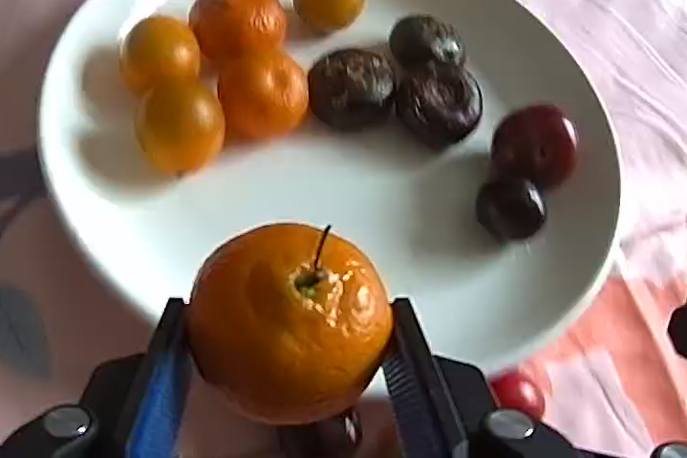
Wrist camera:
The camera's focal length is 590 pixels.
[INFO] width of the smooth orange seen at (288, 330) in scene (centimeters): 3.6
[INFO] the red tomato seen at (516, 390) distance to camera (centimeters): 17.9
[INFO] the smooth orange seen at (288, 330) or the white plate in front: smooth orange
[INFO] the white plate seen at (489, 304) to the smooth orange seen at (288, 330) dist (centimeters): 14.5
